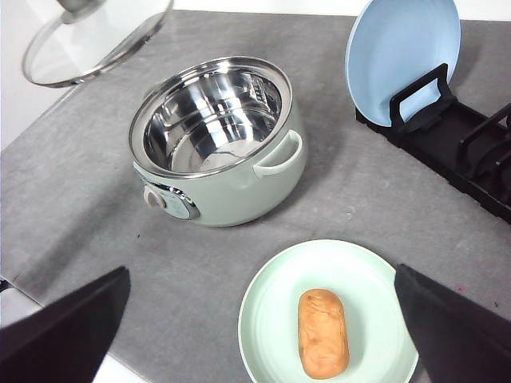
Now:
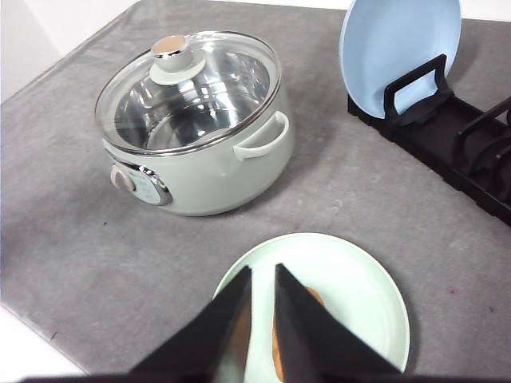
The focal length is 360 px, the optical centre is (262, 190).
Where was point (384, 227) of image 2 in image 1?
[395, 231]
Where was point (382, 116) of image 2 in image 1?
[389, 124]
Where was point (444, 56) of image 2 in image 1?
[445, 64]
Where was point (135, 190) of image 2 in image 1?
[166, 207]
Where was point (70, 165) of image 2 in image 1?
[101, 182]
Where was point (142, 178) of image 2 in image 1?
[172, 197]
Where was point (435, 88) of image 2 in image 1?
[438, 95]
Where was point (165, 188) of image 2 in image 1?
[192, 204]
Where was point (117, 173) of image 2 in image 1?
[149, 193]
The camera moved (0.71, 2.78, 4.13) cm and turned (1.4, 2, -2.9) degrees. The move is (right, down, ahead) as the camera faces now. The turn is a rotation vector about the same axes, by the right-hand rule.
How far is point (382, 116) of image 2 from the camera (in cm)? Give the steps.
In image 1: (389, 124)
Lens distortion: small
Without the rotation = (389, 124) rotated by (-1.4, -2, 2.9) degrees = (377, 140)
Shift in y = 140 − 116 = 24 px
Pixels from centre = 140 − 190 = -50 px
Depth = (focal length × move down − pixels from centre × move ahead) / shift = (360 × 2.78 − (-50) × 4.13) / 24 = (1000.8 − (-206.5)) / 24 = 1207.3 / 24 = 50.3 cm
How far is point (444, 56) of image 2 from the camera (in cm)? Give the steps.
In image 1: (445, 64)
Lens distortion: small
Without the rotation = (445, 64) rotated by (-1.4, -2, 2.9) degrees = (434, 85)
Shift in y = 85 − 56 = 29 px
Pixels from centre = 85 − 190 = -105 px
Depth = (focal length × move down − pixels from centre × move ahead) / shift = (360 × 2.78 − (-105) × 4.13) / 29 = (1000.8 − (-433.65)) / 29 = 1434.45 / 29 = 49.5 cm
